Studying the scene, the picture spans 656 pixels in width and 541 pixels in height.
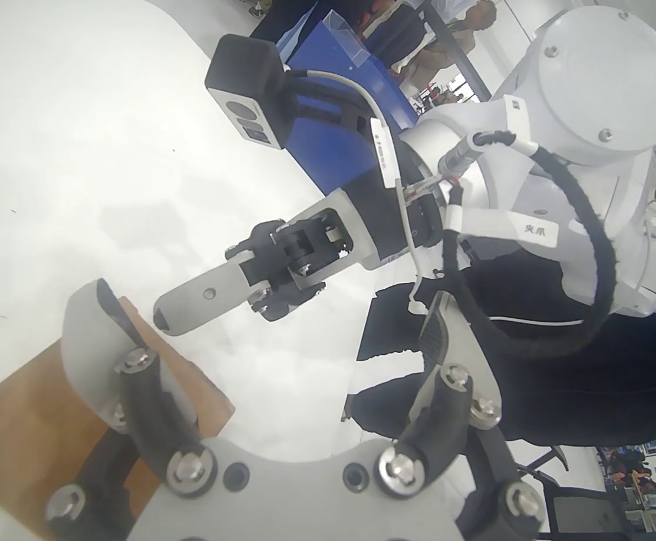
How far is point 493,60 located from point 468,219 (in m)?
6.72

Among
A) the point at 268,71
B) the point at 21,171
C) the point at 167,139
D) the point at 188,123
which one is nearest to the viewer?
the point at 268,71

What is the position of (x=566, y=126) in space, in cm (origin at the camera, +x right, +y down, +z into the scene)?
(10.9, -6.6, 13.4)

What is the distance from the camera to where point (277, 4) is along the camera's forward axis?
1445mm

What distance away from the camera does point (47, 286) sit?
0.542 ft

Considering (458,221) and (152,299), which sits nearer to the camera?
(458,221)

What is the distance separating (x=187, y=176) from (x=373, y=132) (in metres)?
0.24

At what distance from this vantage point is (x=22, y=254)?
6.37 inches

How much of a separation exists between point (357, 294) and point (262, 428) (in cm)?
26.5

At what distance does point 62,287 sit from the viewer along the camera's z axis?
0.17 m

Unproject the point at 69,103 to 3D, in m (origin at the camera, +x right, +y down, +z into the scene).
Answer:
(-0.242, -0.159, 0.234)

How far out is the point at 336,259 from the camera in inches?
5.96

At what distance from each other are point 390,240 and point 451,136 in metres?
0.06

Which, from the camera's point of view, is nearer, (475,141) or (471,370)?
(471,370)

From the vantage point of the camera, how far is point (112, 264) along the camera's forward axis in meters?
0.20

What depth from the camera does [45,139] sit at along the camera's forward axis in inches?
8.04

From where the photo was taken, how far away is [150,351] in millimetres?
76

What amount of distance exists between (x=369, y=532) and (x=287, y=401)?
23.7 centimetres

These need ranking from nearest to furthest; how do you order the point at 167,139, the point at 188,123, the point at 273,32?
the point at 167,139
the point at 188,123
the point at 273,32

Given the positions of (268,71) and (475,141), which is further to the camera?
(268,71)

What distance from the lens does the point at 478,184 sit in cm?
14.2

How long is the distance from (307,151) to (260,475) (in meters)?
0.65

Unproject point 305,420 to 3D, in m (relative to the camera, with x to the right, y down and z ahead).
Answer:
(-0.022, 0.150, 0.274)
